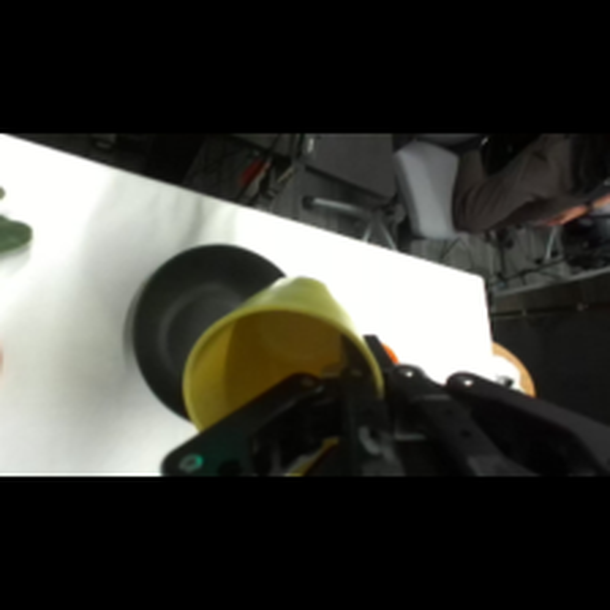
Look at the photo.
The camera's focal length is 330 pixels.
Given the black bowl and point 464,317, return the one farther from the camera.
Point 464,317 sits farther back.

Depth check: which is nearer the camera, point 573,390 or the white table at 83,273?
The white table at 83,273 is closest.

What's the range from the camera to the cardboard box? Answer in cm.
This photo doesn't show any cardboard box.

